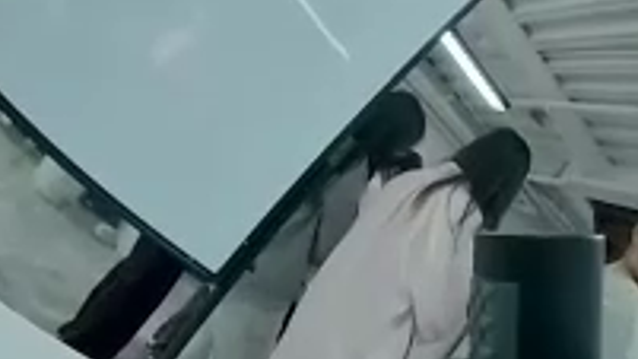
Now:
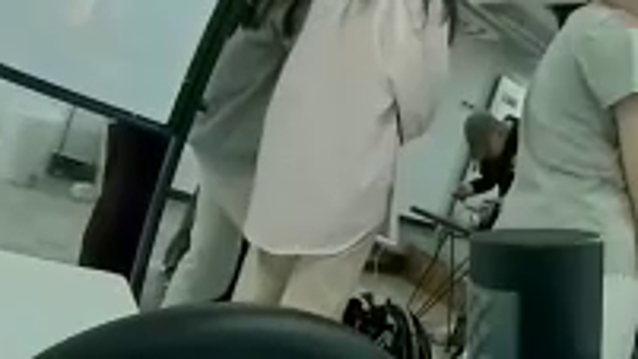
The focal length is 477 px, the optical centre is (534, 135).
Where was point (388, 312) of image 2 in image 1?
out of view
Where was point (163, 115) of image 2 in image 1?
[214, 265]
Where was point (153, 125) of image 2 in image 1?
[201, 269]
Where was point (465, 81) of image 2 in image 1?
hidden
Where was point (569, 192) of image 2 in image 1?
out of view
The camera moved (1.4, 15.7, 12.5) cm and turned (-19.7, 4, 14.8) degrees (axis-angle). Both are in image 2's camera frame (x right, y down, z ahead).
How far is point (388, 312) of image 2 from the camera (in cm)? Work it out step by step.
Same point in image 1: out of view, so can't triangulate
Depth ~ 153.5 cm
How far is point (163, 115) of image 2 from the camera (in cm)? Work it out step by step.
Same point in image 1: (214, 265)
Lens distortion: too large to triangulate
Depth ~ 67.2 cm
